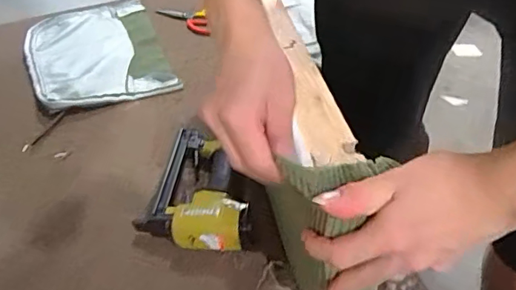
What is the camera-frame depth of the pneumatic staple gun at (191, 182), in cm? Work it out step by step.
Edges: (206, 133), (153, 236)
Physical size parallel to the image plane ≈ 15.1 cm
Apparent size = sqrt((206 - 153)^2 + (236 - 133)^2) = 116 px
Focal length ≈ 480 px
Distance from the camera = focal length * physical size / apparent size = 480 * 15.1 / 116 = 62.5 cm
